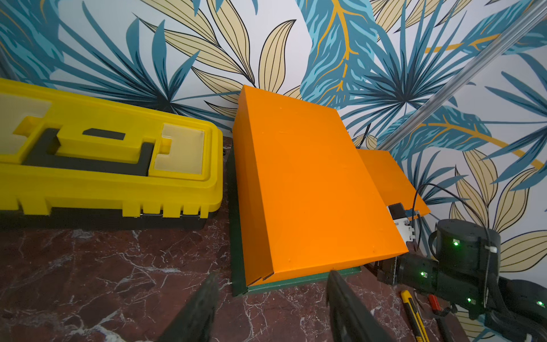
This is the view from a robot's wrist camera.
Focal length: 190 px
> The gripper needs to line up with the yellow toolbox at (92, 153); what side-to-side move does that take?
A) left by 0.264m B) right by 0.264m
A
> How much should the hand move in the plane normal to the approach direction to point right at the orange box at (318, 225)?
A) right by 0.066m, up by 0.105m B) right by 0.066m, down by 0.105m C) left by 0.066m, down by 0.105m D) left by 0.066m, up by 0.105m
B
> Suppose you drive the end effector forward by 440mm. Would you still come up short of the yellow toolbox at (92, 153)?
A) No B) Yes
A
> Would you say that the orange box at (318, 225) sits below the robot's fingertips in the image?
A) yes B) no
B
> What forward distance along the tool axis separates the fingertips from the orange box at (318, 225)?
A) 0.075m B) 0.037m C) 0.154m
C
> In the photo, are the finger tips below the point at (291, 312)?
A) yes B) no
B
